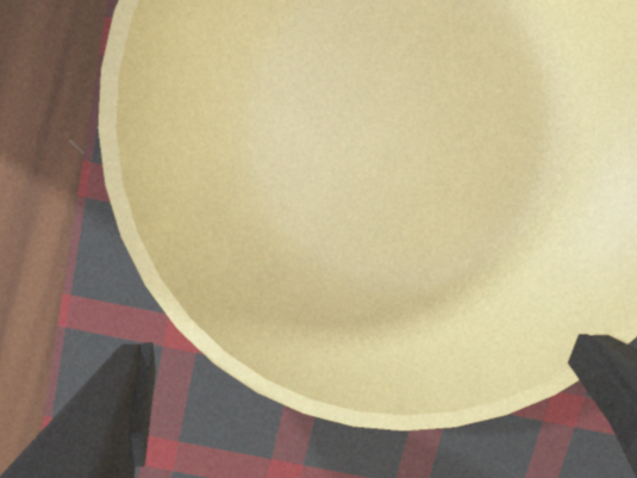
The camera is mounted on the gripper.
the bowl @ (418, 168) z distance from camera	127 mm
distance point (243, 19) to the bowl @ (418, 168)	45 mm
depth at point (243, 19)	116 mm
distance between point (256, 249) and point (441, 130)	44 mm
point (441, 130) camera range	127 mm
